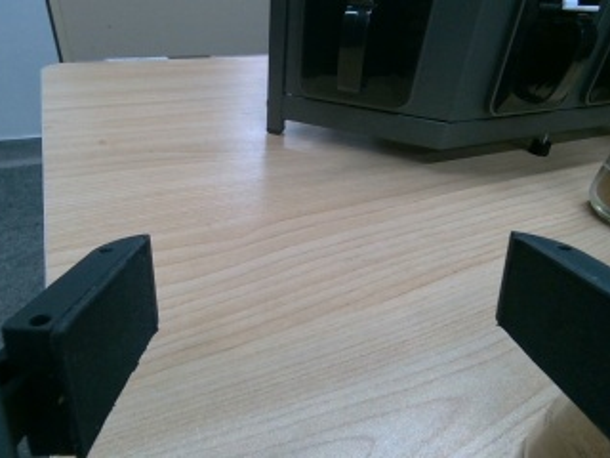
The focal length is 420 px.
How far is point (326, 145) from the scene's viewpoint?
33.2 cm

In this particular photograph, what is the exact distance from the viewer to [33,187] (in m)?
1.39

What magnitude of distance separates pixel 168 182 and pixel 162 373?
143 mm

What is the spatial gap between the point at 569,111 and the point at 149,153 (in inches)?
13.73

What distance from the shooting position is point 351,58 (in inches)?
11.35

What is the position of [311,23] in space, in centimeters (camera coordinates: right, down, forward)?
(0.4, -13.7, 27.7)

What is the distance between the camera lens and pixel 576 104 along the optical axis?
36.4 cm

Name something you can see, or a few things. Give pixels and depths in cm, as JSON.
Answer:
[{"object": "rack", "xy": [452, 65], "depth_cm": 28.8}]

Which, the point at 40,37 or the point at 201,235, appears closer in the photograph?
the point at 201,235

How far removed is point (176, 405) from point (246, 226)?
0.11 meters

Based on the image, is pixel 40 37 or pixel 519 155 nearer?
pixel 519 155

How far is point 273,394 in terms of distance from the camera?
0.486 ft

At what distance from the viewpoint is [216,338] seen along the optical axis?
0.539ft

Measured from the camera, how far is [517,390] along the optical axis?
0.533ft

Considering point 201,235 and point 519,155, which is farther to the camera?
point 519,155

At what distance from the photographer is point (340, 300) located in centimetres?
19.1

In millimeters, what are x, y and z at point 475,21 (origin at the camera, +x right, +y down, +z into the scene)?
(109, -133, 270)

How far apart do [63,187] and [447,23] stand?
0.878 ft
